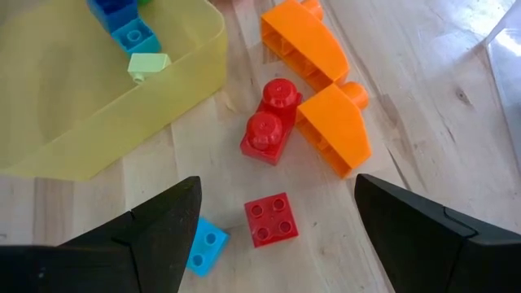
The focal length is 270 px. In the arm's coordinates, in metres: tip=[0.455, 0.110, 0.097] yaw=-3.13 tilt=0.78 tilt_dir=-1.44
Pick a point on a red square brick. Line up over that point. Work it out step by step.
Red square brick: at (270, 220)
Where the gripper would land: (288, 219)
Gap right in the picture ≈ -0.013 m
Gap up in the picture ≈ 0.000 m
Picture right, in the arm's axes = (cos(yaw), sin(yaw)) = (cos(-3.13), sin(-3.13)) = (-1.000, -0.012)
Picture up, in the arm's axes = (-sin(yaw), cos(yaw)) = (0.012, -1.000)
Move = gap right * picture right + gap up * picture up = -0.013 * (-1.000, -0.012) + 0.000 * (0.012, -1.000) = (0.013, 0.000) m
New position = tip + move = (0.455, 0.110) + (0.013, 0.000) = (0.468, 0.110) m
Length of the move = sqrt(0.013^2 + 0.000^2) = 0.013 m
Already lined up (within 0.02 m)? 0.013 < 0.02, so yes
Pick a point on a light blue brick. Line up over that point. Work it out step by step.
Light blue brick: at (207, 246)
Where the gripper would land: (288, 219)
Gap right in the picture ≈ -0.056 m
Gap up in the picture ≈ -0.017 m
Picture right, in the arm's axes = (cos(yaw), sin(yaw)) = (cos(-3.13), sin(-3.13)) = (-1.000, -0.012)
Picture up, in the arm's axes = (-sin(yaw), cos(yaw)) = (0.012, -1.000)
Move = gap right * picture right + gap up * picture up = -0.056 * (-1.000, -0.012) + (-0.017) * (0.012, -1.000) = (0.056, 0.018) m
New position = tip + move = (0.455, 0.110) + (0.056, 0.018) = (0.511, 0.128) m
Length of the move = sqrt(0.056^2 + 0.018^2) = 0.059 m
Already lined up (within 0.02 m)? 0.059 >= 0.02, so no
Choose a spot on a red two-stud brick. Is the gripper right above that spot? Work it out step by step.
Red two-stud brick: at (268, 124)
Where the gripper would land: (288, 219)
Gap right in the picture ≈ -0.011 m
Gap up in the picture ≈ 0.065 m
Picture right, in the arm's axes = (cos(yaw), sin(yaw)) = (cos(-3.13), sin(-3.13)) = (-1.000, -0.012)
Picture up, in the arm's axes = (-sin(yaw), cos(yaw)) = (0.012, -1.000)
Move = gap right * picture right + gap up * picture up = -0.011 * (-1.000, -0.012) + 0.065 * (0.012, -1.000) = (0.012, -0.065) m
New position = tip + move = (0.455, 0.110) + (0.012, -0.065) = (0.467, 0.045) m
Length of the move = sqrt(0.012^2 + (-0.065)^2) = 0.066 m
Lined up (within 0.02 m)? 0.066 >= 0.02, so no
